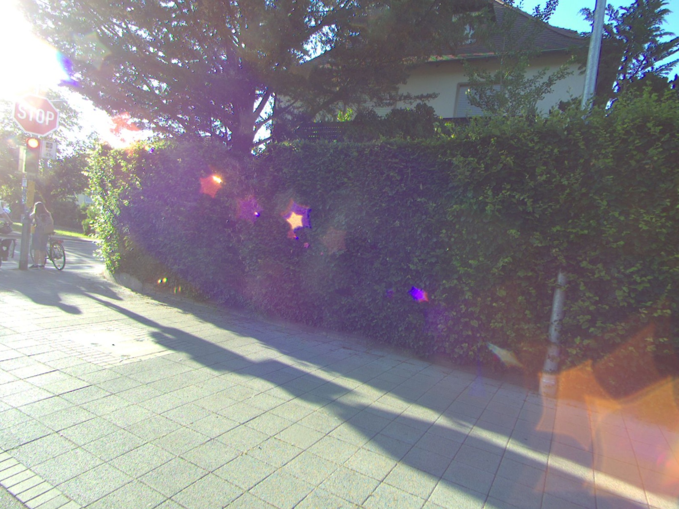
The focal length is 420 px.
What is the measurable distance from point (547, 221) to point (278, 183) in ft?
12.6

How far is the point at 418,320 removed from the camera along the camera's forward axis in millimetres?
5615

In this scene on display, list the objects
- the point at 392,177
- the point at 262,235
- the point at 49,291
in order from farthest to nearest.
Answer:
the point at 49,291 > the point at 262,235 > the point at 392,177

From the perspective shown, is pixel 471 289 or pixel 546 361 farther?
pixel 471 289

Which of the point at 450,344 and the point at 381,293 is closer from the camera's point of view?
the point at 450,344

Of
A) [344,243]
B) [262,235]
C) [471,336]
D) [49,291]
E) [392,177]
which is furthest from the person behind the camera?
[49,291]

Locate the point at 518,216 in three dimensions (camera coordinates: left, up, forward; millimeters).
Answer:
(-2089, 431, 4915)

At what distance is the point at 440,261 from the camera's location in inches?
211

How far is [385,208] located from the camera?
5.66m

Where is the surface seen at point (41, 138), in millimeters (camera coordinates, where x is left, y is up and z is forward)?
(7154, 2685, 10095)

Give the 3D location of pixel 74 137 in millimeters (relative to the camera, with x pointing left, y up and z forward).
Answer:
(19869, 8443, 31568)

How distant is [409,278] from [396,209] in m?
0.90

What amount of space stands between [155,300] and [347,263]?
4.15 meters

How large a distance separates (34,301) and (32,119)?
5.38 meters

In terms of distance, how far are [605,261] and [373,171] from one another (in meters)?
2.97

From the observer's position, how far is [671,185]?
4216 millimetres

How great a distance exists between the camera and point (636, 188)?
436cm

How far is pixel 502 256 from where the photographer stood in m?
5.09

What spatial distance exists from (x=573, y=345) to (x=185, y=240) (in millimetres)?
6330

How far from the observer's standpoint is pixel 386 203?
18.7 feet

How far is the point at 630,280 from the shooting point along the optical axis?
439 cm

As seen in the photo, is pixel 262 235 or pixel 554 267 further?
pixel 262 235

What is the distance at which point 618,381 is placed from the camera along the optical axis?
4529 millimetres
